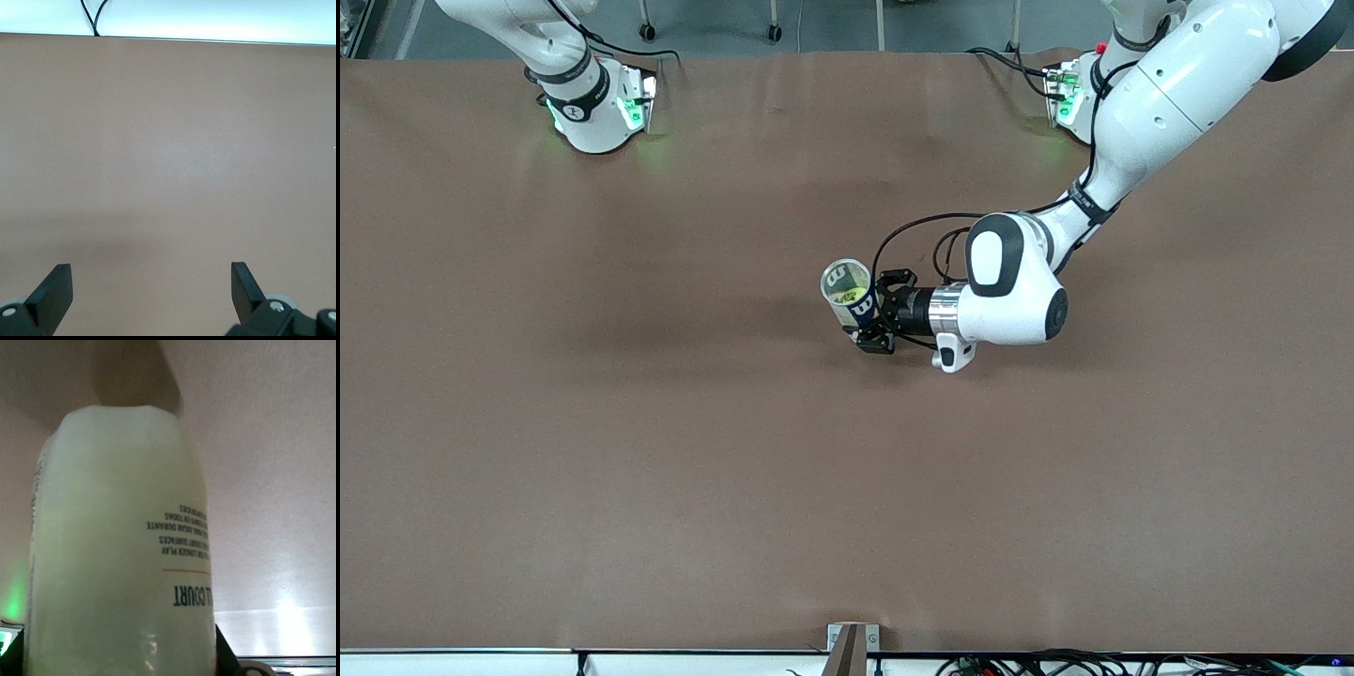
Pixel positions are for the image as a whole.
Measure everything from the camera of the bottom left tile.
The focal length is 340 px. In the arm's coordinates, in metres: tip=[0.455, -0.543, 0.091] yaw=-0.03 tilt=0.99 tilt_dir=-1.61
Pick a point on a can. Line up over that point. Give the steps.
Can: at (120, 566)
Going straight down, the gripper lands at: (128, 473)
Gap right in the picture ≈ 0.003 m
Gap up in the picture ≈ 0.073 m, after correcting for the viewing angle (in raw pixels, the point is below the landing spot)
Picture right, in the arm's axes = (cos(yaw), sin(yaw)) = (cos(-0.03), sin(-0.03)) = (1.000, -0.030)
Picture up, in the arm's axes = (-sin(yaw), cos(yaw)) = (0.030, 1.000)
Move = gap right × picture right + gap up × picture up = 0.003 × (1.000, -0.030) + 0.073 × (0.030, 1.000) = (0.005, 0.073) m
New position = tip + move = (0.455, -0.543) + (0.005, 0.073) = (0.460, -0.470) m
Distance to move = √(0.005² + 0.073²) = 0.073 m
Lined up already (within 0.02 m)? 0.073 ≥ 0.02, so no
